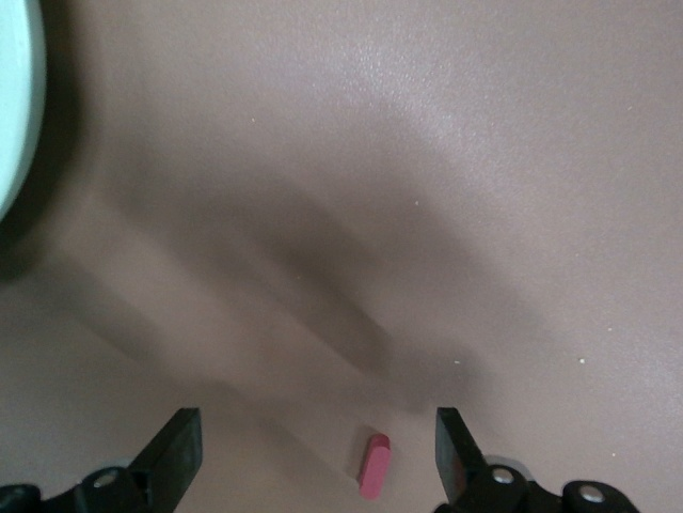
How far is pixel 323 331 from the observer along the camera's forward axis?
16.6cm

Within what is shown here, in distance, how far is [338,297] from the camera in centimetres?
16.2

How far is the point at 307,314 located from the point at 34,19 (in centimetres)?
12.5

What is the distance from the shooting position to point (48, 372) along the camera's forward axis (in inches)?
6.86

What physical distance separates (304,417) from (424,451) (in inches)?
2.14

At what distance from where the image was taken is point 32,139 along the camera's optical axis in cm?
12.5

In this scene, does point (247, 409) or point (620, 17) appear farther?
point (247, 409)

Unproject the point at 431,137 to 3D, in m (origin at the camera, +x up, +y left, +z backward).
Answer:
(0.043, -0.030, -0.145)

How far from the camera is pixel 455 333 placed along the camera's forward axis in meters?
0.16

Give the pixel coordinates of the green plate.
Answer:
[13, 106]

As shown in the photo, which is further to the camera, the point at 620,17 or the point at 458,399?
the point at 458,399

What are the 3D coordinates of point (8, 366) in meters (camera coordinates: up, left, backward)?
(-0.044, 0.143, -0.174)

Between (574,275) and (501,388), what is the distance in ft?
0.18

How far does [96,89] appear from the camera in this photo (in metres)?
0.14

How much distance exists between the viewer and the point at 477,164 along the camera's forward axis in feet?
0.48

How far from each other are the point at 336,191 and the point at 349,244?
20 mm

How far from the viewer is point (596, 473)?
18.0 cm

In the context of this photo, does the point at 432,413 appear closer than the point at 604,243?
No
